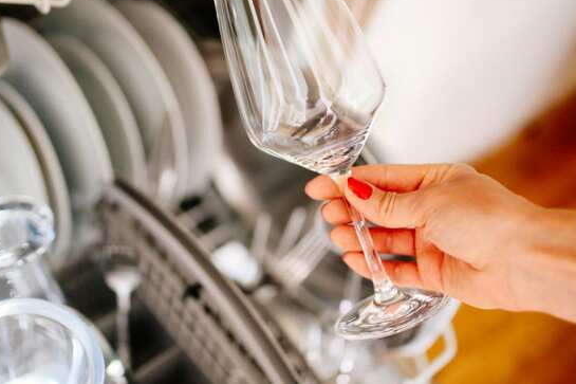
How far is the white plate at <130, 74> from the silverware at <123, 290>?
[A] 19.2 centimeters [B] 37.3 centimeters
A

